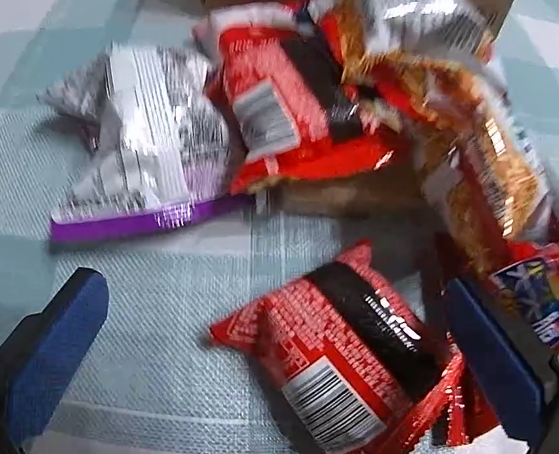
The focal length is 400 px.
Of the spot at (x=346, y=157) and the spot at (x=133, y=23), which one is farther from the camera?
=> The spot at (x=133, y=23)
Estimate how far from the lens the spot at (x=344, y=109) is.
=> 14.3 cm
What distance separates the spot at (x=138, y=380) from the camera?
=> 13.5 cm
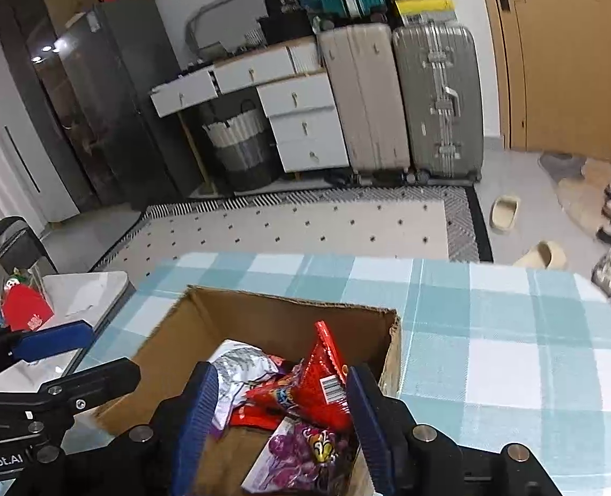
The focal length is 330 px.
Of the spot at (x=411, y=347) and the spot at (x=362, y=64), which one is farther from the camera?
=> The spot at (x=362, y=64)
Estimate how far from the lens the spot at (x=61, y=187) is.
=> 235.4 cm
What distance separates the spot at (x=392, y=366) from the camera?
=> 19.9 cm
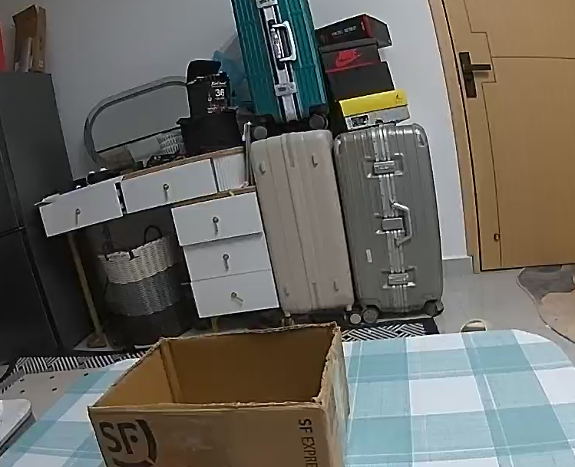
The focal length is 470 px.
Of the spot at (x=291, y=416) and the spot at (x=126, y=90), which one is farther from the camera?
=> The spot at (x=126, y=90)
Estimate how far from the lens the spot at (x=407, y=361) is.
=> 55.9 cm
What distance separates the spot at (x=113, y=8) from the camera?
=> 223.3 cm
